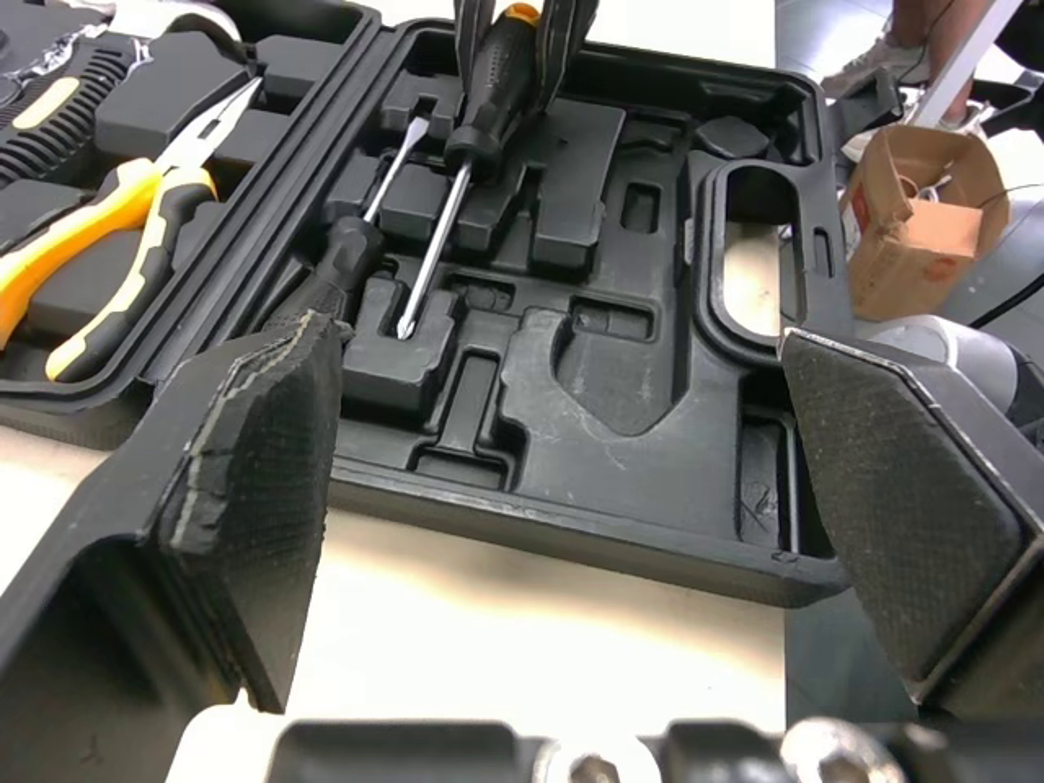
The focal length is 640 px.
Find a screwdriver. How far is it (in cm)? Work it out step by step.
Location: (331, 286)
Opposite edges: (339, 219), (382, 249)
Size in pixels = √((382 − 339)² + (249 − 219)²) = 52 px
Physical size ≈ 1.7 cm
Depth = focal length × physical size / size in pixels = 640 × 1.7 / 52 = 20.9 cm
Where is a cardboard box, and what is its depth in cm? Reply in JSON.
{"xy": [911, 245], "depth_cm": 104.4}
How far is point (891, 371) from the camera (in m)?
0.074
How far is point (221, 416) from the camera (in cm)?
6.3
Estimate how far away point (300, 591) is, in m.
0.076
